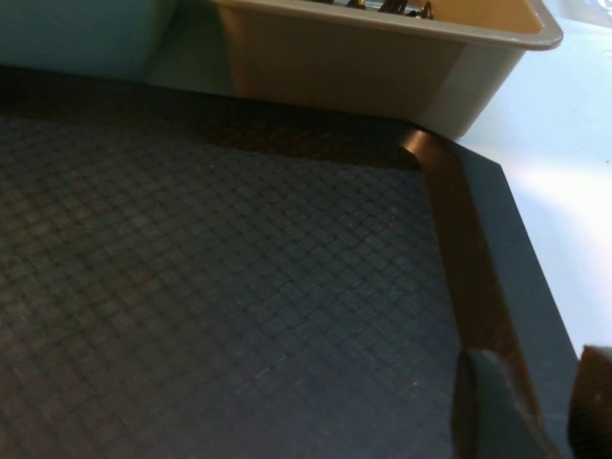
Which would the camera see as farther away: point column 152, row 261 or point column 341, row 394?
point column 152, row 261
Who's closer to the camera, point column 139, row 50 or point column 418, row 408?
point column 418, row 408
Can you measure point column 127, row 125 to point column 39, row 152? Don't use digits.
five centimetres
need distance point column 192, row 421 to point column 341, row 394
Don't use digits.
six centimetres
Estimate depth: point column 127, row 125. Don't use digits.
thirty-seven centimetres
Work out how far point column 39, row 152 is from the camera's viewpoint. Don't use digits.
thirty-four centimetres
If you stretched a string from point column 139, row 50 straight to point column 418, row 408, how long would it be? Don't use digits.
twenty-eight centimetres
How far away does point column 192, row 421 sit from the point where this was shot? Don't use digits.
twenty-three centimetres
